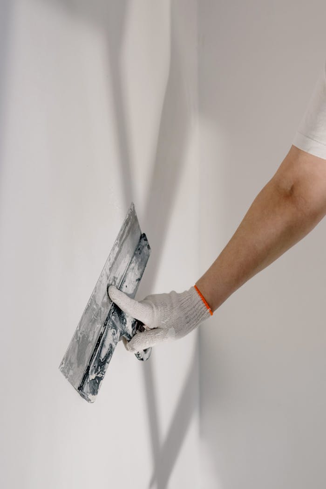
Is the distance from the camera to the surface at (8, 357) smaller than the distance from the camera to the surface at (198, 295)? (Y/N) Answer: Y.
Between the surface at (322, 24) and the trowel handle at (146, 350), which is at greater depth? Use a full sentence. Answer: Comparing the trowel handle at (146, 350) and the surface at (322, 24), the more distant object is the surface at (322, 24).
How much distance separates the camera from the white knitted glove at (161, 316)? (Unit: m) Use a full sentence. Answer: The camera depth at the white knitted glove at (161, 316) is 1.27 m.
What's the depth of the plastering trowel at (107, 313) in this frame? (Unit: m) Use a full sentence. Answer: The plastering trowel at (107, 313) lies at roughly 1.18 m from the camera.
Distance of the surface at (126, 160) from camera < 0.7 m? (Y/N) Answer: N.
